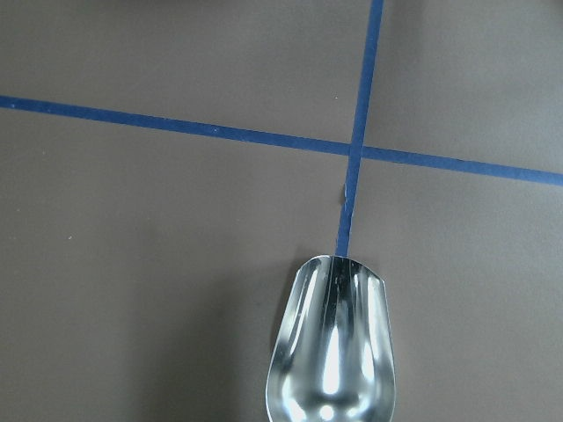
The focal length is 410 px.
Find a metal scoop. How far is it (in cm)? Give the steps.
Pixel: (331, 373)
Edges: (277, 338), (390, 338)
Size in the image = 390 - 277 = 113 px
Real size ≈ 8.9 cm
Distance from the camera = focal length · real size / size in the image = 410 · 8.9 / 113 = 32.3 cm
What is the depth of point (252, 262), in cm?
33.8
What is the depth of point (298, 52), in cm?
33.8
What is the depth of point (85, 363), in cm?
33.6
